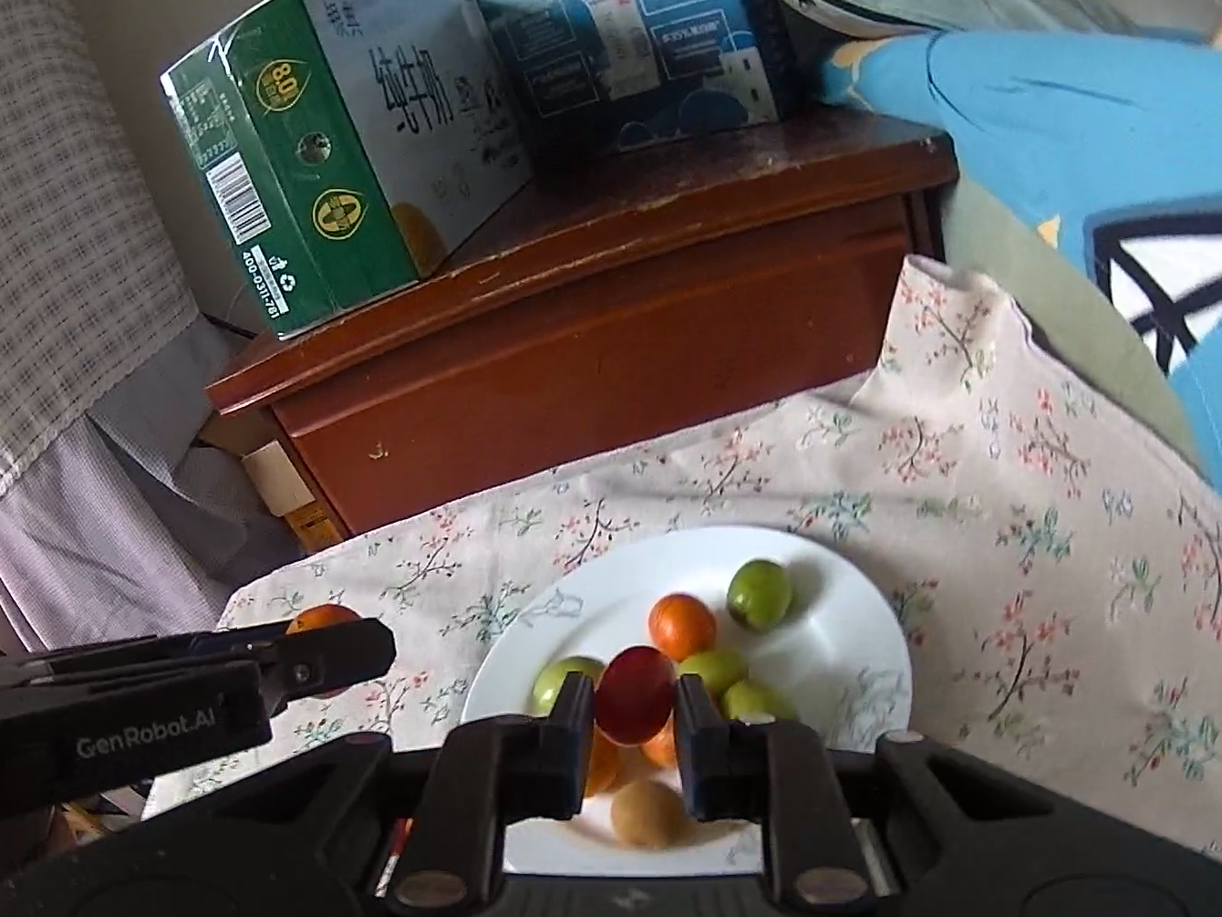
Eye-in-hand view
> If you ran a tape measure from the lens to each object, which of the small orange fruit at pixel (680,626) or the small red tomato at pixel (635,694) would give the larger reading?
the small orange fruit
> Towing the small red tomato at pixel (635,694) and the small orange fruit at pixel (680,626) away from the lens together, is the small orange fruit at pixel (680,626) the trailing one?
no
